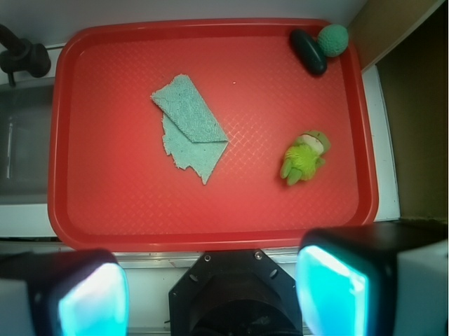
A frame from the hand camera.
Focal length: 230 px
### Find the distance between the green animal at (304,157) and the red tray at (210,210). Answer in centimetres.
About 13cm apart.

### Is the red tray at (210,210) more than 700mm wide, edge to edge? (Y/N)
N

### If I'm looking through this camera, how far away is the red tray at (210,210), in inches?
12in, roughly.

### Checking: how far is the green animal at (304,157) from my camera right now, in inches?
That's 11in.

